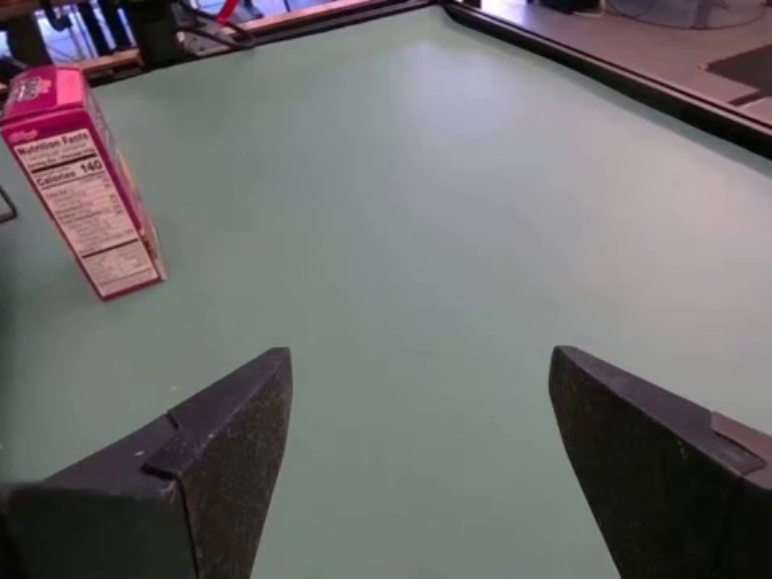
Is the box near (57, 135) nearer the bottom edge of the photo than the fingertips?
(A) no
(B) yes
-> A
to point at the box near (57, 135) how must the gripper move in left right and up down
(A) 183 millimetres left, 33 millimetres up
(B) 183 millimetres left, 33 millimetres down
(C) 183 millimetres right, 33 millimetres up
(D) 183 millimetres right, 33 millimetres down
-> A
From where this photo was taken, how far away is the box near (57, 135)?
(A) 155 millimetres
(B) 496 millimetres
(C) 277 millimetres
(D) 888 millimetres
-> C
